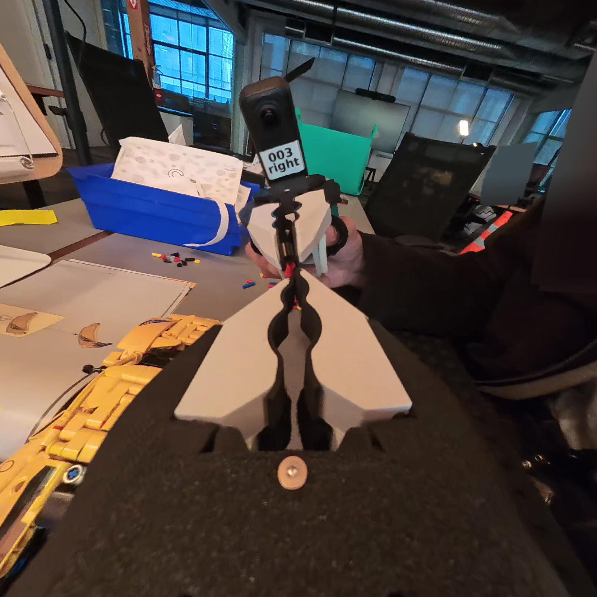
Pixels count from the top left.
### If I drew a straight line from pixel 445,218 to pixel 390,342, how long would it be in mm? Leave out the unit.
1163

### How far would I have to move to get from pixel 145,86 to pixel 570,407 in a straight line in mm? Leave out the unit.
1848

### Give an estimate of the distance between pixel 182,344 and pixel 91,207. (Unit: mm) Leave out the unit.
393

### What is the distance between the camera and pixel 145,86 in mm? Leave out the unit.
1232

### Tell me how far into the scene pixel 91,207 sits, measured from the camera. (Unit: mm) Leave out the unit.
450

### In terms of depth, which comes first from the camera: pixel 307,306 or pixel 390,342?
pixel 390,342

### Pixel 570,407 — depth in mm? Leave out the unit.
300

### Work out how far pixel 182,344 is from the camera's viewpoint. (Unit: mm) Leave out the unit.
242

